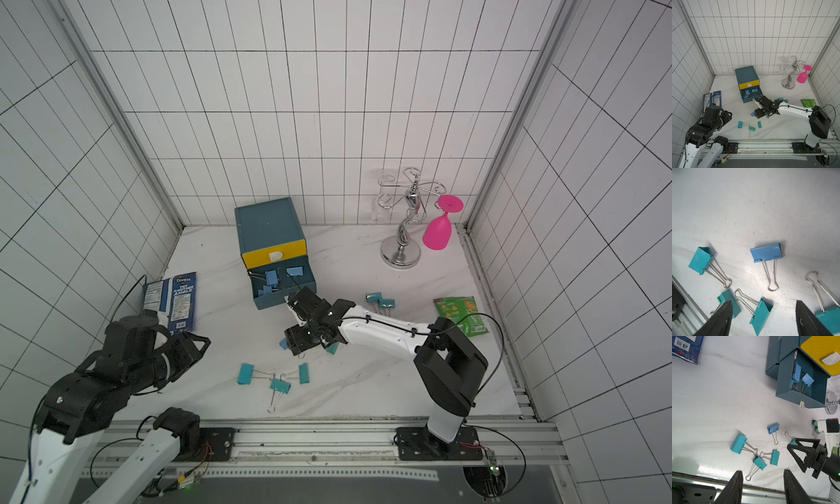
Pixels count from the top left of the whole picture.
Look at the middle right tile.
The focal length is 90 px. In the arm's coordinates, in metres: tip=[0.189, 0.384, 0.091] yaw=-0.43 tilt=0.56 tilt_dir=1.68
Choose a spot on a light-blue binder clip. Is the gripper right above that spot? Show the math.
Light-blue binder clip: at (766, 252)
Where the gripper would land: (776, 283)
Gap right in the image ≈ -0.016 m
Gap up in the image ≈ 0.051 m
Image right, in the arm's axes = (cos(yaw), sin(yaw)) = (cos(-0.43), sin(-0.43)) = (0.909, -0.417)
Image up, in the arm's axes = (-sin(yaw), cos(yaw)) = (0.417, 0.909)
Move = gap right × image right + gap up × image up = -0.016 × (0.909, -0.417) + 0.051 × (0.417, 0.909) = (0.007, 0.053) m
New position = tip + move = (0.189, 0.384) + (0.007, 0.053) = (0.196, 0.437) m
Length of the move = √(0.007² + 0.053²) = 0.053 m
Lined up (within 0.02 m)? 0.053 ≥ 0.02, so no
